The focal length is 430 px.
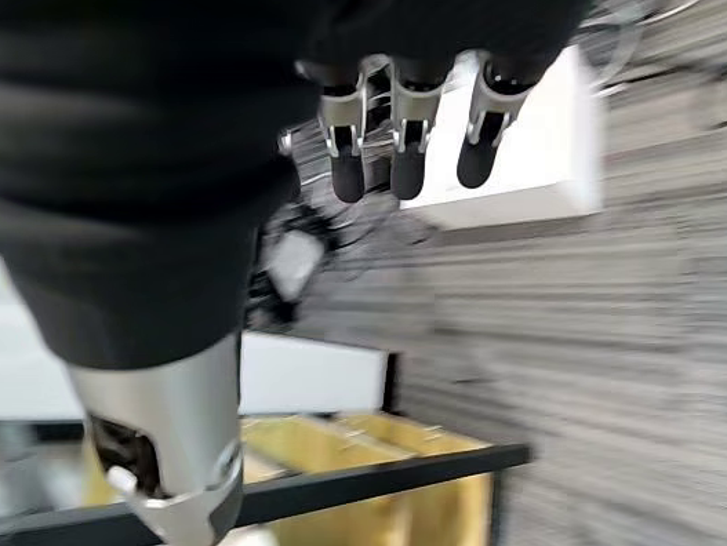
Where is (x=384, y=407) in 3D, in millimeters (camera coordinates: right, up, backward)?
(40, -263, -839)

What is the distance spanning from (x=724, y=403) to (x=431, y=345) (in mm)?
405

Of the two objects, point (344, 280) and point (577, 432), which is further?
point (344, 280)

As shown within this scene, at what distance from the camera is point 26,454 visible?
0.399 m

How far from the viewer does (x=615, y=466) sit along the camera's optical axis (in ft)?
1.923

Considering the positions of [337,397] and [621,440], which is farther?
[337,397]

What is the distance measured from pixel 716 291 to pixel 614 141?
25.7 centimetres

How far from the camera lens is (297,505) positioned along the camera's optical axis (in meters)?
0.331

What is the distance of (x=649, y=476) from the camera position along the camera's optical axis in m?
0.562

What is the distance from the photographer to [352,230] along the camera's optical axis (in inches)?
39.69

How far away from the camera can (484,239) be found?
785mm

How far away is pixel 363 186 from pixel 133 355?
0.131m

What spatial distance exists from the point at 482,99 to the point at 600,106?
697 millimetres

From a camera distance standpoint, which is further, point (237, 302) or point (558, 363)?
point (558, 363)

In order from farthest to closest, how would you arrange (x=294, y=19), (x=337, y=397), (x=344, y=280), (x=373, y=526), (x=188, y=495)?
(x=344, y=280)
(x=337, y=397)
(x=373, y=526)
(x=188, y=495)
(x=294, y=19)

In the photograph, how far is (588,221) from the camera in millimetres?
681

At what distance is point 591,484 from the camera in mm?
599

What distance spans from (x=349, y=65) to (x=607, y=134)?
0.731 metres

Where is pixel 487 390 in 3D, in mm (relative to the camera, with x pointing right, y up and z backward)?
(202, -194, -722)

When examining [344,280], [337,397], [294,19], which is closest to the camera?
[294,19]

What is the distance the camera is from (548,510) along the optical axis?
2.047ft

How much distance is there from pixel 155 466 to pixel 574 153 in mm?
657

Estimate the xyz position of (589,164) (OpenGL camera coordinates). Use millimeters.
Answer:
(324, 155, -659)
